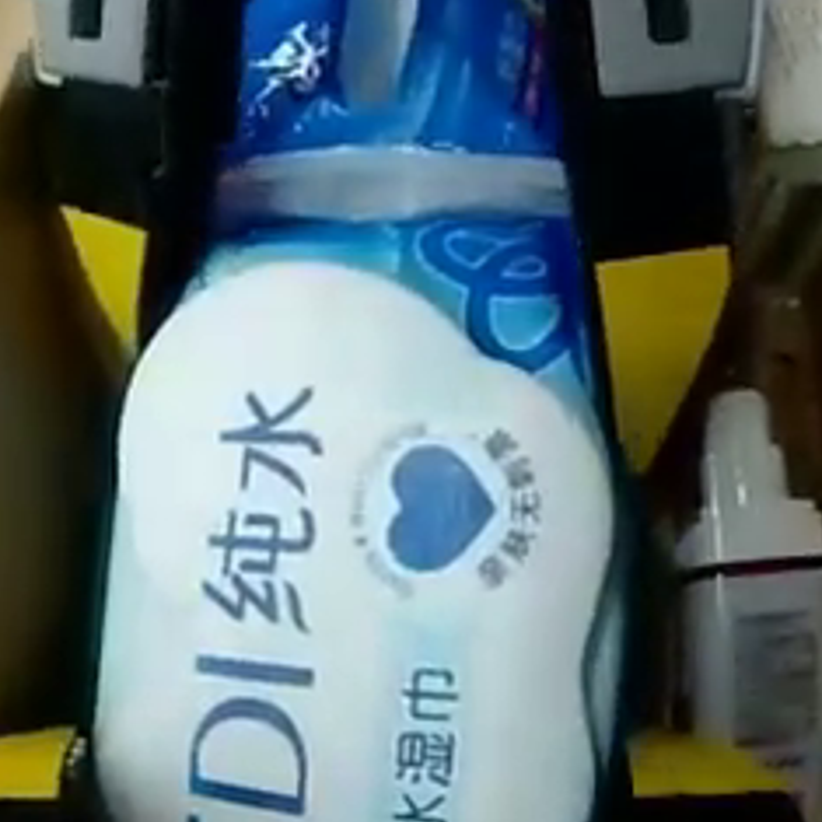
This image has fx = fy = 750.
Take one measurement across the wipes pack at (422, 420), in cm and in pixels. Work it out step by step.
Actual size ≈ 6.9 cm
Opposite edges: (130, 395), (604, 437)
Size in pixels = √((604 - 130)² + (437 - 395)²) = 476 px
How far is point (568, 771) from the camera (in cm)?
8.4
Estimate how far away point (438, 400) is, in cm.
9.7
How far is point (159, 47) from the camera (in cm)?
10.0
